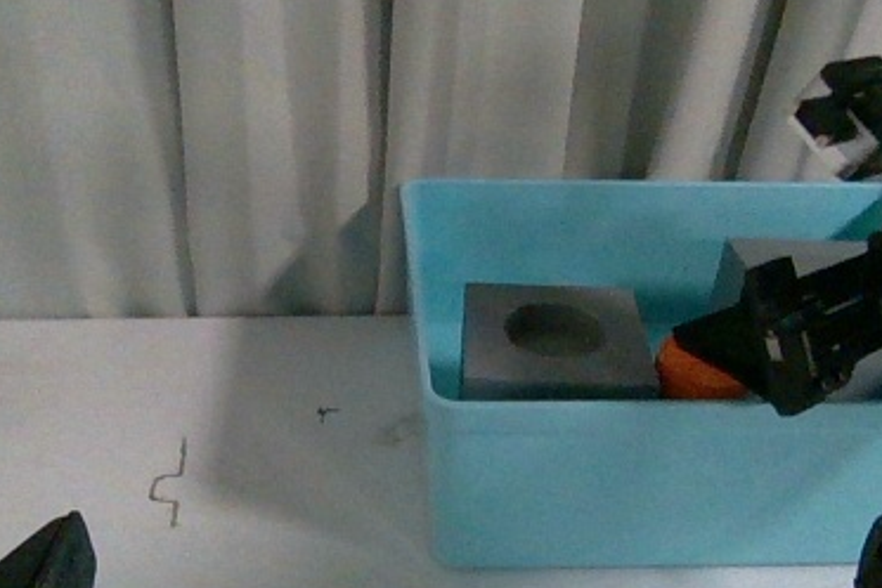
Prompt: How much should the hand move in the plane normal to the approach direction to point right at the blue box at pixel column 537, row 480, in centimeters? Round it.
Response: You'd move 6 centimeters right and 19 centimeters down.

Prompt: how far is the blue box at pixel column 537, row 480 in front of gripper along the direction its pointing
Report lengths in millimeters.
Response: 242 millimeters forward.

